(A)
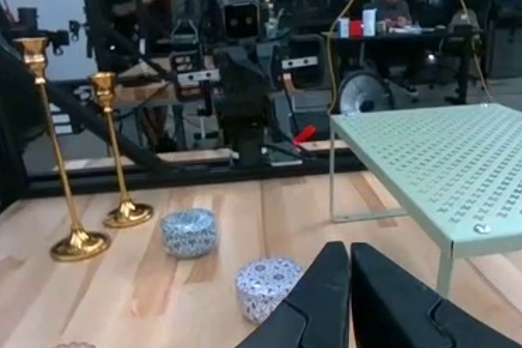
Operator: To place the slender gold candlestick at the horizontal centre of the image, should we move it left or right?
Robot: Right.
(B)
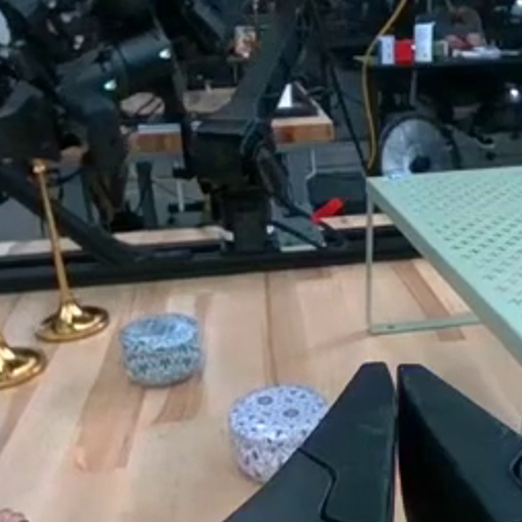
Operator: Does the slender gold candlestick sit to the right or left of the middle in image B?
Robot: Left.
